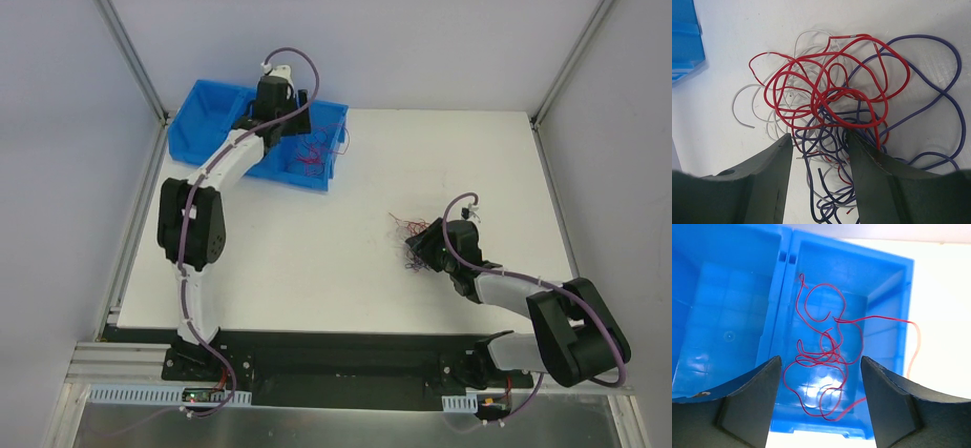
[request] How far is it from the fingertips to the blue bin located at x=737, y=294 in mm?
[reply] 212 mm
